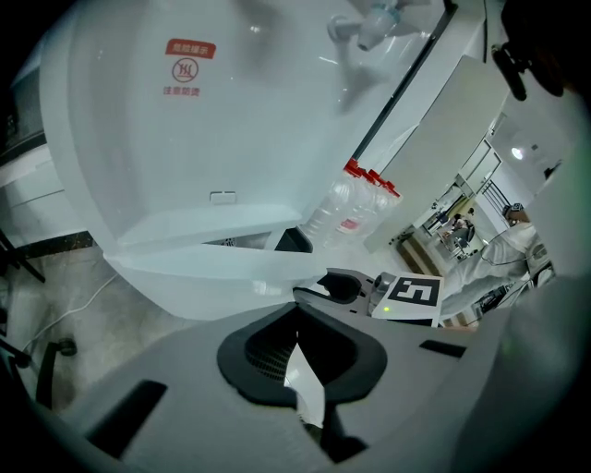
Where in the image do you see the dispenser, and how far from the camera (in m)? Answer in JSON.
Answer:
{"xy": [232, 121], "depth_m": 0.097}

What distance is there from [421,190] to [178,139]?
46.35 inches

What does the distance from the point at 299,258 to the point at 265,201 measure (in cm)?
9.9

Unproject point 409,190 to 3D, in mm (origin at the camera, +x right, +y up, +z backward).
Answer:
(800, 303, -796)

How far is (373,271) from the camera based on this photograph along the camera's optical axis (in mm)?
942

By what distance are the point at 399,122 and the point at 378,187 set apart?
0.67 meters

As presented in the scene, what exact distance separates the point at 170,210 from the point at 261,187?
11.4 centimetres

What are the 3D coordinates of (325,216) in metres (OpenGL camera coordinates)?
(0.120, 0.069, -0.543)

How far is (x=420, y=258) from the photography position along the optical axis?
1398 millimetres

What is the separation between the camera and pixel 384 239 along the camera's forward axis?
97.9 centimetres

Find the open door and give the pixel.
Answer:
(232, 269)

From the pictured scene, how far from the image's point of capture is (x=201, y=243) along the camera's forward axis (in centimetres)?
14.9

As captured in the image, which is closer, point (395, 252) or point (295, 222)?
point (295, 222)

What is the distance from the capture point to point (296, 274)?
192mm

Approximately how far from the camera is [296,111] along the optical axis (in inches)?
4.54

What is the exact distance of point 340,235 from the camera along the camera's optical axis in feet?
2.69

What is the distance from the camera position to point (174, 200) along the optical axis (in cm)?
12.0

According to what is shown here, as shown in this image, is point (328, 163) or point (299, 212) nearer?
point (328, 163)

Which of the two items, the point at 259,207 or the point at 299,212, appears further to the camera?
the point at 299,212
